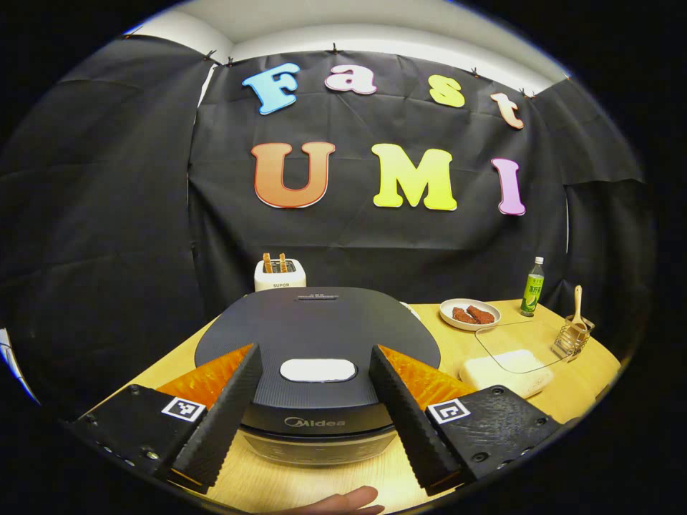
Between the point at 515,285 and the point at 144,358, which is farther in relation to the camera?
the point at 515,285

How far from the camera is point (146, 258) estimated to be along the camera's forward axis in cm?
56.4

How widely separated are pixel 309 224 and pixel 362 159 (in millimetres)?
336

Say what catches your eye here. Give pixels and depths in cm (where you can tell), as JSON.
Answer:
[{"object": "dark rice cooker", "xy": [315, 336], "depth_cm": 18.7}, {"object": "wire chopstick holder", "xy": [570, 342]}, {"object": "white toaster", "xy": [280, 274], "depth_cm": 51.6}, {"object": "wooden table", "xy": [298, 486]}, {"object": "wooden spoon", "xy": [578, 304]}, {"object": "green bottle", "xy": [532, 276]}]

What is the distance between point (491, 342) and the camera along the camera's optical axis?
431 mm

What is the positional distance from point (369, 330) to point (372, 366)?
0.061 meters

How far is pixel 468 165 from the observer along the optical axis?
0.777 meters

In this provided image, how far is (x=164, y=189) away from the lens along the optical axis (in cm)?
60.2

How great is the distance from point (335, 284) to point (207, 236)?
0.544 m

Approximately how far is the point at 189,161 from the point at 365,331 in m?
0.953

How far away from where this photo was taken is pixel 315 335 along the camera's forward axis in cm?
18.8

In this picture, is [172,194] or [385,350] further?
[172,194]

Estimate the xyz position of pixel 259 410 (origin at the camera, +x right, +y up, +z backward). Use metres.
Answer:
(-0.049, -0.107, -0.103)

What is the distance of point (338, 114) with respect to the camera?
0.739 metres

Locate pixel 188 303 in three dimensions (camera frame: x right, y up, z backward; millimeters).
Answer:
(-614, -210, -744)

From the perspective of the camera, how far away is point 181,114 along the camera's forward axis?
565 mm

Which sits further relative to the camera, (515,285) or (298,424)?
(515,285)

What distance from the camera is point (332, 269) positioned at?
812 millimetres
